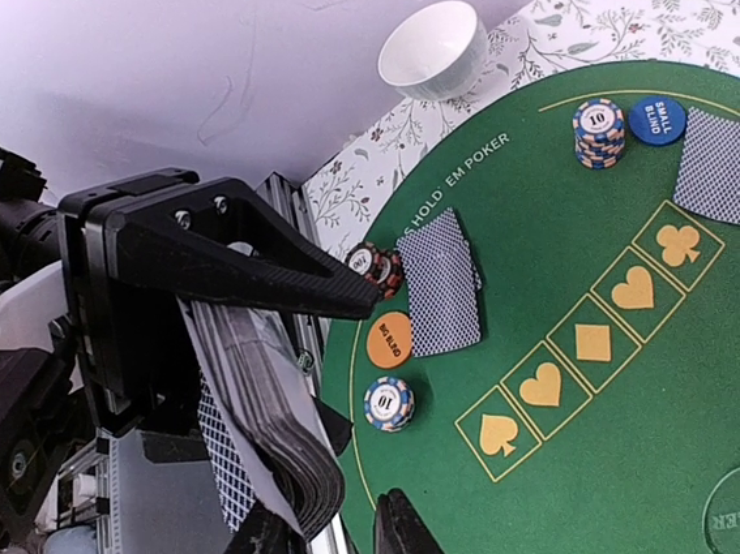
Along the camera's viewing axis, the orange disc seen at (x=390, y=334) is 37 centimetres out.
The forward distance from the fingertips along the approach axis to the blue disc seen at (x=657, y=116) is 22 centimetres.
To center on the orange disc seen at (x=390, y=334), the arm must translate right.
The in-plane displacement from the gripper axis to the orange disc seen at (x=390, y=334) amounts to 6 centimetres to the right and 11 centimetres down.
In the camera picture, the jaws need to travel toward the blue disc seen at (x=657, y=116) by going up.
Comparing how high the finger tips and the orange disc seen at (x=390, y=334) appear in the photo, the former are lower.
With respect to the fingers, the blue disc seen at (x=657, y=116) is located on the right.
